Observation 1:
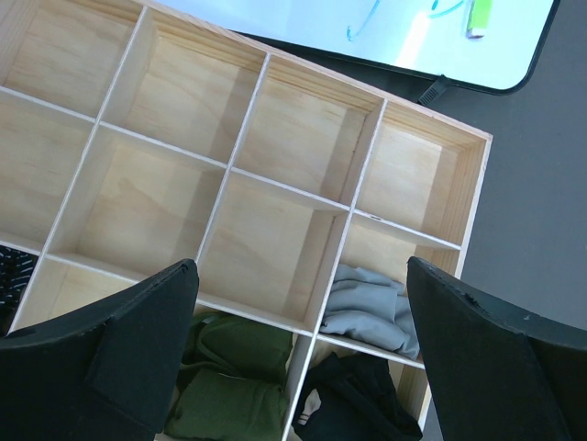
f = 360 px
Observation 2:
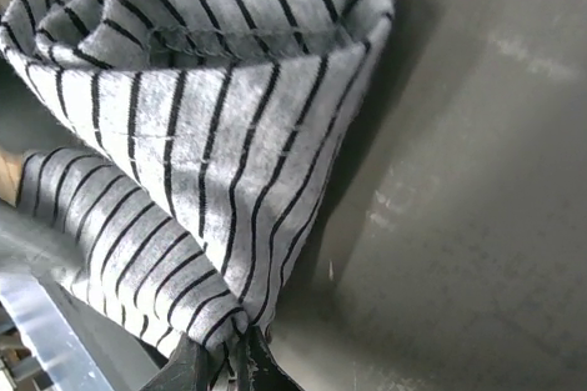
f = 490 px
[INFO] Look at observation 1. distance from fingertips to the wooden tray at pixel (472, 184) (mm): 253
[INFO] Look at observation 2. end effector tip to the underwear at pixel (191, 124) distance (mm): 86
